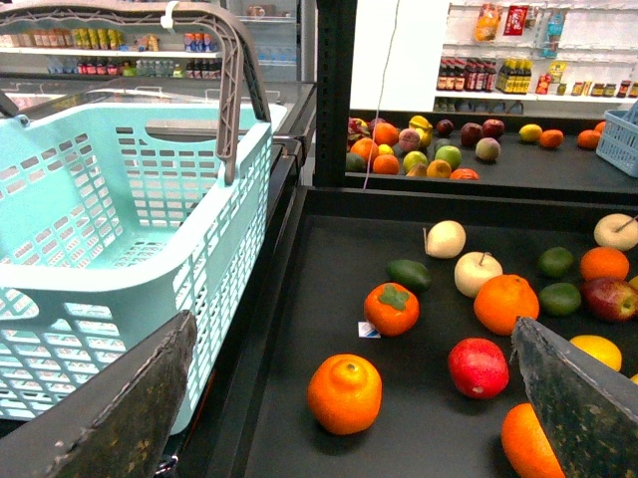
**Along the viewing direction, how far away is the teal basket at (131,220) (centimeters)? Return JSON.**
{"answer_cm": 57}

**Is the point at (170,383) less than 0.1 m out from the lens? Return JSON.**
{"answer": true}

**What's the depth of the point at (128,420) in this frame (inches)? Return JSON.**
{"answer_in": 3}

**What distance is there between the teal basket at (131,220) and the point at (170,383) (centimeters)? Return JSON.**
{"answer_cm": 54}

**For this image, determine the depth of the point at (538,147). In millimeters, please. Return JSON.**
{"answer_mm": 1529}

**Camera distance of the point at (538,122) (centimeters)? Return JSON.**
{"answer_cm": 165}

